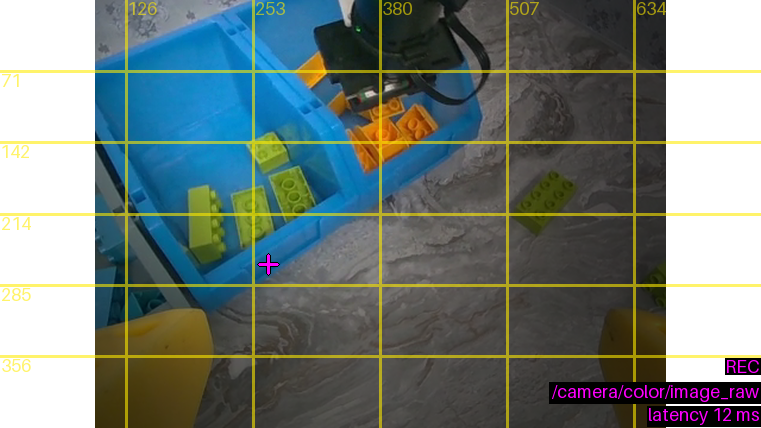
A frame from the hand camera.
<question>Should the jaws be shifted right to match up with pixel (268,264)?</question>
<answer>no</answer>
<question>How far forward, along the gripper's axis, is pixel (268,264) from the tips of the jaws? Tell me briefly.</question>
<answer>Estimated 0.240 m.</answer>
